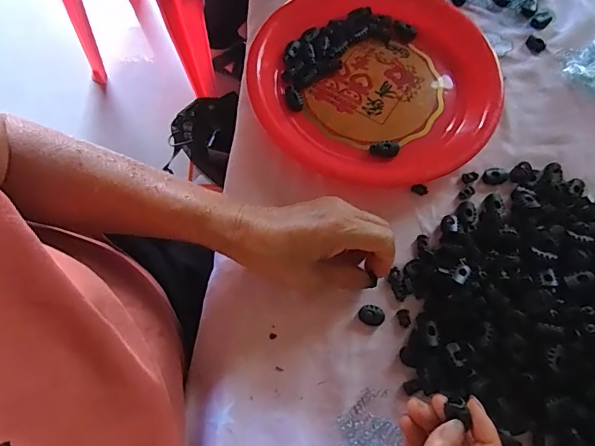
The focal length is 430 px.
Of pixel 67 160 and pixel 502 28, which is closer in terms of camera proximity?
pixel 67 160

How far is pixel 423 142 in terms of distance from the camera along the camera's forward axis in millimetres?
437

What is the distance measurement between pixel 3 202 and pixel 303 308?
245 millimetres

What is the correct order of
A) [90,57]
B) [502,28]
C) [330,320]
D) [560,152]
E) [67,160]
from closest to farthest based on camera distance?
[67,160] → [330,320] → [560,152] → [502,28] → [90,57]

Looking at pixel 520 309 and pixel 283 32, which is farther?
pixel 283 32

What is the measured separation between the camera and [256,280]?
1.291 feet

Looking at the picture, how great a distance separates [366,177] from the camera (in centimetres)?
41.4

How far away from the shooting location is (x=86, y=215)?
0.354 m

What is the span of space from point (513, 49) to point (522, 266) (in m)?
0.268

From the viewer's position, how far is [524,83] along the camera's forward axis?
1.547ft

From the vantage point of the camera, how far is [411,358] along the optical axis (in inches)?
14.40

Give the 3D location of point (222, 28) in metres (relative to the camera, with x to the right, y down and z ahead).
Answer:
(-0.172, -0.443, 0.964)

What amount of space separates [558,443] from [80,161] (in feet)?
1.428

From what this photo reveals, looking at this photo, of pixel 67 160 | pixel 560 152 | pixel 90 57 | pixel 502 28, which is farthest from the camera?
pixel 90 57

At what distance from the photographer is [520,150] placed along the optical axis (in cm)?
44.2

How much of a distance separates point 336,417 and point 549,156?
0.330 meters

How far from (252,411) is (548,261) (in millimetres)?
278

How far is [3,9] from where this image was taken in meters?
1.335

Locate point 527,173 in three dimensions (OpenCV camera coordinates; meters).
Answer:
(0.226, -0.049, 0.424)

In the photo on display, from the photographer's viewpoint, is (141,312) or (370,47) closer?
(141,312)

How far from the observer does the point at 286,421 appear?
0.350m

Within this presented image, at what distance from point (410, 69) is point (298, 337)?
31.3 cm

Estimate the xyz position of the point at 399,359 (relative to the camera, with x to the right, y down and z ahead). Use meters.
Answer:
(0.087, 0.117, 0.369)
